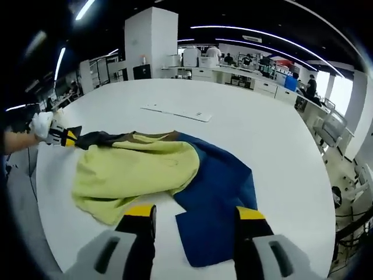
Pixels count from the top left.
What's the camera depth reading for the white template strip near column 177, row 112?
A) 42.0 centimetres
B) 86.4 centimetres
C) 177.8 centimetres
A
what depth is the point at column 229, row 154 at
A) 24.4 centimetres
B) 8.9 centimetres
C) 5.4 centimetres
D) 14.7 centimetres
A
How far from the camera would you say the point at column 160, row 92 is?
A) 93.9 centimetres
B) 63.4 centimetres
B
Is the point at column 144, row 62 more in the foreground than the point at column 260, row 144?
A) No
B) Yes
A
